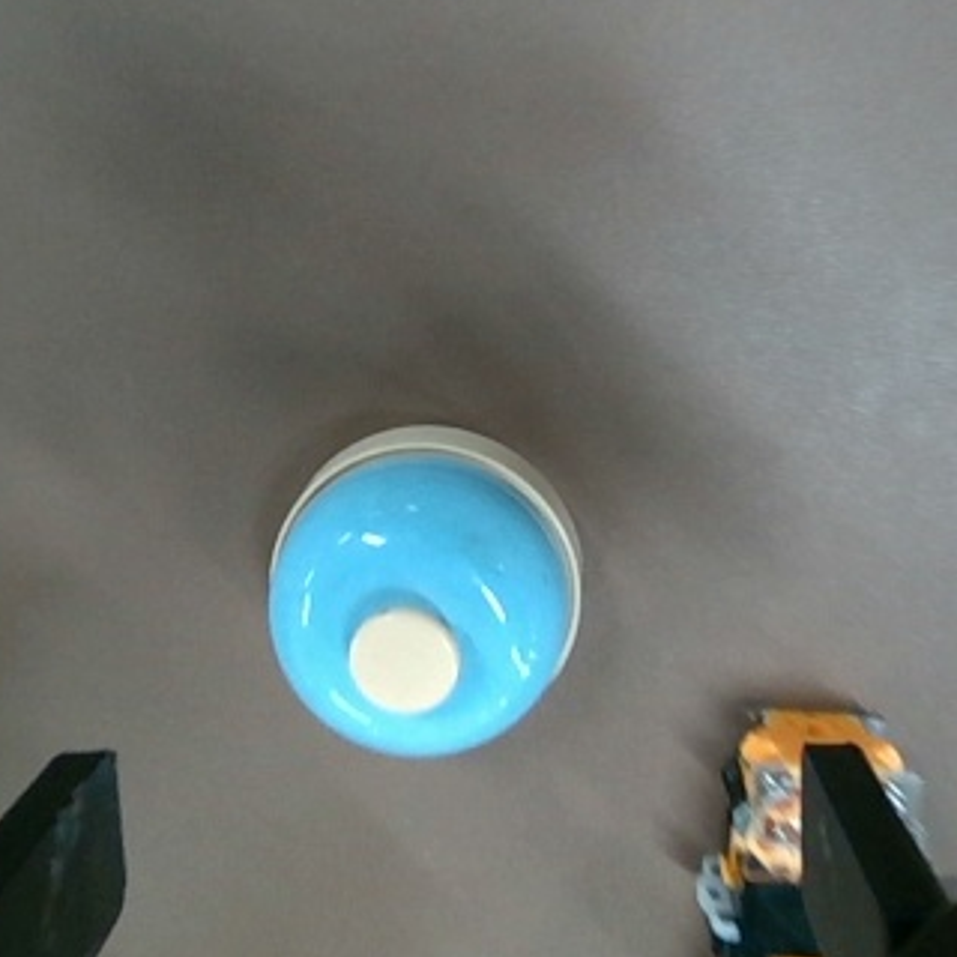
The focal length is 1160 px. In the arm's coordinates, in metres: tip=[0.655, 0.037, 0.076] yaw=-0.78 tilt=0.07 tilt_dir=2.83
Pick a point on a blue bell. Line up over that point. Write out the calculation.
Blue bell: pixel (426, 587)
Spot straight below the gripper: (488, 643)
Error right in the picture ≈ -0.011 m
Error up in the picture ≈ 0.010 m
Picture right, in the arm's axes = (cos(yaw), sin(yaw)) = (cos(-0.78), sin(-0.78)) = (0.711, -0.703)
Picture up, in the arm's axes = (-sin(yaw), cos(yaw)) = (0.703, 0.711)
Move = error right * picture right + error up * picture up = -0.011 * (0.711, -0.703) + 0.010 * (0.703, 0.711) = (-0.001, 0.015) m
Goal = tip + move = (0.655, 0.037) + (-0.001, 0.015) = (0.654, 0.052) m
Distance to move = sqrt((-0.001)^2 + 0.015^2) = 0.015 m
Lined up already (within 0.02 m)? 0.015 < 0.02, so yes
